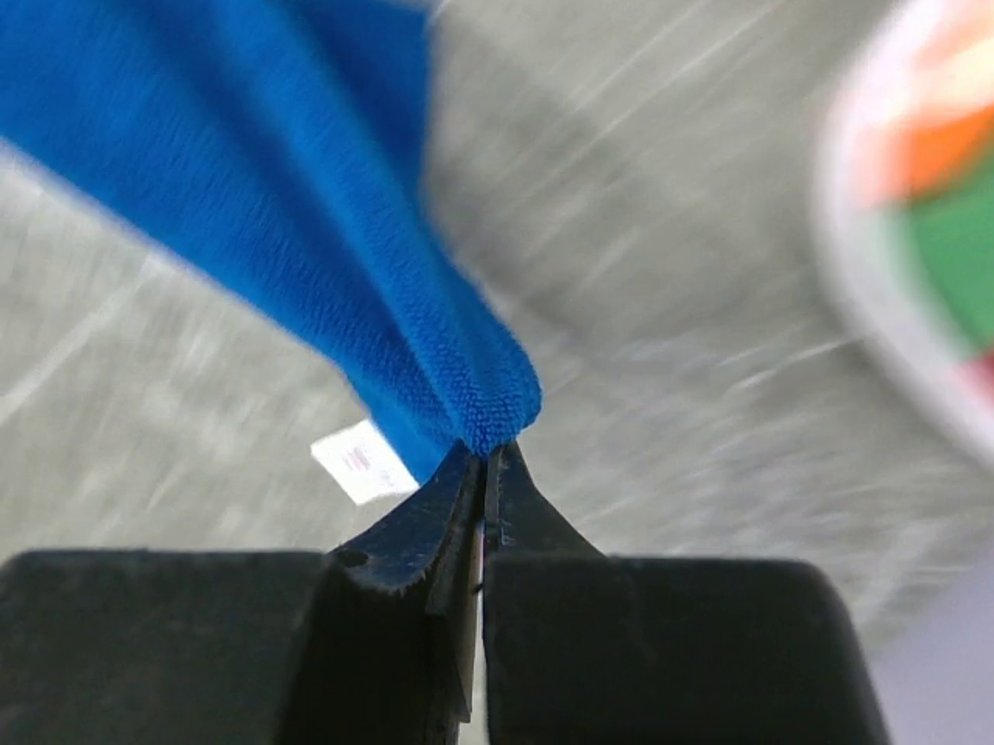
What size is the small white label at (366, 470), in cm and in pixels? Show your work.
Real size ≈ 4.1 cm
Endpoints: (337, 431), (385, 496)
Size in the image = sqrt((385 - 337)^2 + (496 - 431)^2) = 81 px
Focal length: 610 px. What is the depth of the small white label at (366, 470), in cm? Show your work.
Depth = focal length * real size / size in the image = 610 * 4.1 / 81 = 30.9 cm
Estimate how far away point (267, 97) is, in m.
0.22
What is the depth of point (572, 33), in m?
0.24
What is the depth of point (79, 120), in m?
0.23
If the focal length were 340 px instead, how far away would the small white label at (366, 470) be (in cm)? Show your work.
Depth = focal length * real size / size in the image = 340 * 4.1 / 81 = 17.2 cm
